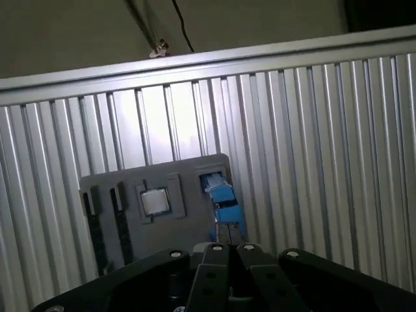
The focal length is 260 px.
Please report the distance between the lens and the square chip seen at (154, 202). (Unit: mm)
340
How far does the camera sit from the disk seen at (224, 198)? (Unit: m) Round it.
0.20
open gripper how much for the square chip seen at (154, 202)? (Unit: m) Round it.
0.03
